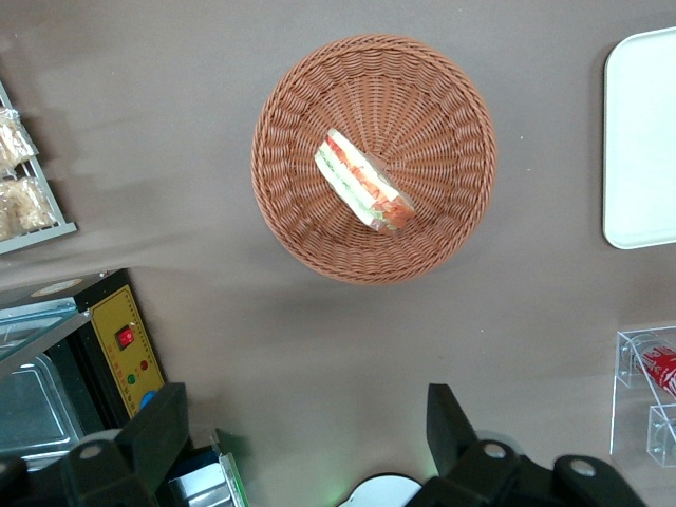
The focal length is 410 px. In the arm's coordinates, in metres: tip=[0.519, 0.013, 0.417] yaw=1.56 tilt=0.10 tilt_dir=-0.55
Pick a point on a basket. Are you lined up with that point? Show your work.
Basket: at (393, 94)
Where the gripper would land: (345, 222)
Offset right in the picture: about 0.060 m
Offset up in the picture: about 0.161 m
Picture right, in the arm's axes = (cos(yaw), sin(yaw)) = (cos(1.56), sin(1.56)) = (0.011, 1.000)
Picture up, in the arm's axes = (-sin(yaw), cos(yaw)) = (-1.000, 0.011)
Move = offset right * picture right + offset up * picture up = 0.060 * (0.011, 1.000) + 0.161 * (-1.000, 0.011) = (-0.160, 0.062) m
New position = tip + move = (0.519, 0.013) + (-0.160, 0.062) = (0.359, 0.075) m
Distance to move = sqrt((-0.160)^2 + 0.062^2) = 0.172 m
Lined up (within 0.02 m)? 0.172 >= 0.02, so no
